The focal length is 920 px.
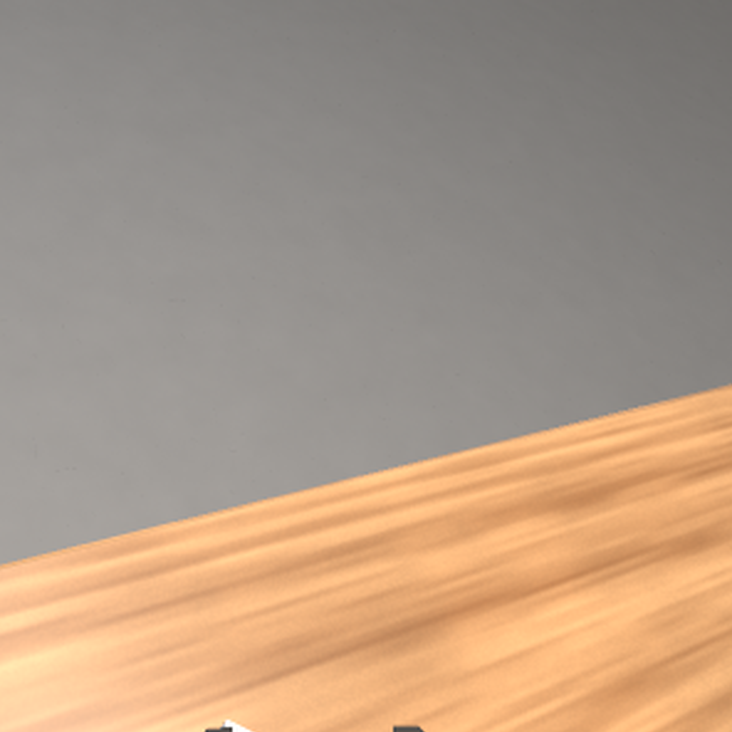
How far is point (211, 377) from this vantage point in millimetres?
1102

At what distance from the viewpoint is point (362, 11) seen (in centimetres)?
193.3

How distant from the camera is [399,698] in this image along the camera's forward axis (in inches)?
7.67

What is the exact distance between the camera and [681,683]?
0.746ft

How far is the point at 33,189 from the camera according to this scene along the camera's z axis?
1.195 metres

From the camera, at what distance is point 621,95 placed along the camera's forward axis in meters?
2.118

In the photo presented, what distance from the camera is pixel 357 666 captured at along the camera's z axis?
0.642ft

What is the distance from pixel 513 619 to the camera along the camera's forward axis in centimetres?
22.0
